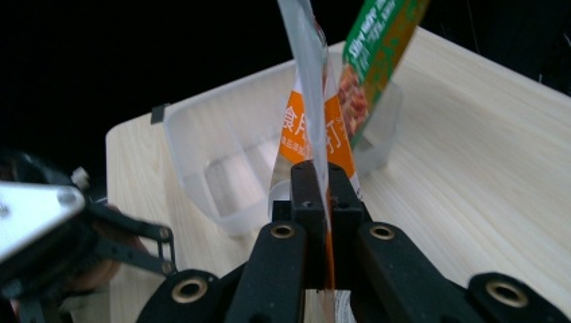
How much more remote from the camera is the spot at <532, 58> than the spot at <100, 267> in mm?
Around 896mm, I think.
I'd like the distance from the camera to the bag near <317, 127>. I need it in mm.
It's about 80mm away.
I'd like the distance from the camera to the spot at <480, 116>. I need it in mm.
Approximately 387mm.
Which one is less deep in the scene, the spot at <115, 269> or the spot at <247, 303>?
The spot at <247, 303> is closer to the camera.
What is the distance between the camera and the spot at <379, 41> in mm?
The spot at <379, 41> sits about 273mm away.
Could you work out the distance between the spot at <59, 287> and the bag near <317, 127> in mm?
About 191mm, straight-line.
